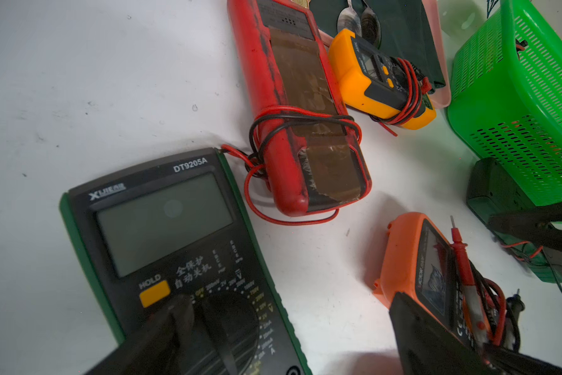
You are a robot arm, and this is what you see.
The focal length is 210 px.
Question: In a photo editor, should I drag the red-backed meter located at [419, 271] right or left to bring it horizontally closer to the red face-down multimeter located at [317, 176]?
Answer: Left.

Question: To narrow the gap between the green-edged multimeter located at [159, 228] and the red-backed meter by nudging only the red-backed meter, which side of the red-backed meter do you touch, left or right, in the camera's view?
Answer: Right.

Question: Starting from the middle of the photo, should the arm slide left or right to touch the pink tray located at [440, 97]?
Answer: Right.

